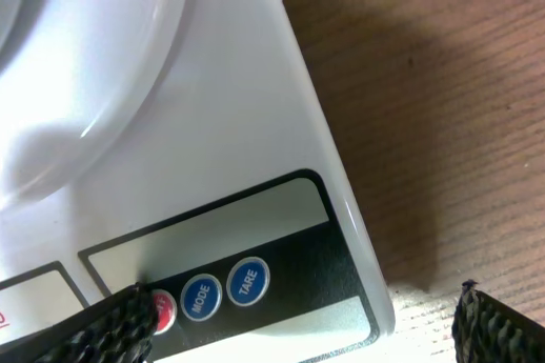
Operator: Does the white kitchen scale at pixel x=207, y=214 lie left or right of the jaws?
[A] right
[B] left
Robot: B
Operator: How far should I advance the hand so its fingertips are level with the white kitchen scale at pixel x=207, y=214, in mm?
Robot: 6 mm
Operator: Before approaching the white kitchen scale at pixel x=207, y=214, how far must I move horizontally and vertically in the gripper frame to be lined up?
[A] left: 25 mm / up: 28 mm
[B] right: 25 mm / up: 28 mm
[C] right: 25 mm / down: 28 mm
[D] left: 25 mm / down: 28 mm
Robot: A
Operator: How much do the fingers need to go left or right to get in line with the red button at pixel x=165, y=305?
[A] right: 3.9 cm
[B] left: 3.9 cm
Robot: B
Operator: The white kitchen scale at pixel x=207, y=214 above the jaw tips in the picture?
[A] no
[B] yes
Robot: B
